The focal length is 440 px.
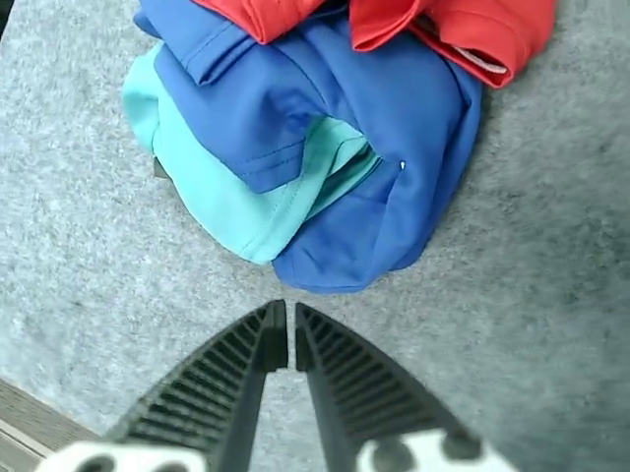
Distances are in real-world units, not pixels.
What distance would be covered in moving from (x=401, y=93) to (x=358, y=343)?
0.131 m

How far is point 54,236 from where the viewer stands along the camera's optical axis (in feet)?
1.109

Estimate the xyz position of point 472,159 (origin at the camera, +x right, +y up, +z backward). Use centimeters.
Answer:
(9.5, 4.6, -26.5)

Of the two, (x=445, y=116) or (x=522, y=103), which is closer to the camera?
(x=445, y=116)

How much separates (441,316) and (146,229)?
209 mm

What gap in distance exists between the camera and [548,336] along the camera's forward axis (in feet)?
0.808

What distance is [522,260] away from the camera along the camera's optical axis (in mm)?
253

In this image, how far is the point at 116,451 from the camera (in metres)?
0.073

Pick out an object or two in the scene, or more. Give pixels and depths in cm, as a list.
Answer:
- light green shirt (237, 202): 23.2 cm

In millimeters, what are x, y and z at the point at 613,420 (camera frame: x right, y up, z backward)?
(159, -97, -235)

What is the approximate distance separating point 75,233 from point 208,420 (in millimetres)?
297

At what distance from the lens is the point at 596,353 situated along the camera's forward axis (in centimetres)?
24.0

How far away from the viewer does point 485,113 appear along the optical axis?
10.44 inches

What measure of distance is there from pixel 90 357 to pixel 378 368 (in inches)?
11.29

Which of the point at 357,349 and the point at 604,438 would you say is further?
the point at 604,438

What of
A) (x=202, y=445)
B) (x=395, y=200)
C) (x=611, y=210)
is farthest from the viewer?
(x=611, y=210)

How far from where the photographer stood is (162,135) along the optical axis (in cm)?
24.1

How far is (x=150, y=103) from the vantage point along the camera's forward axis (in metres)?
0.259
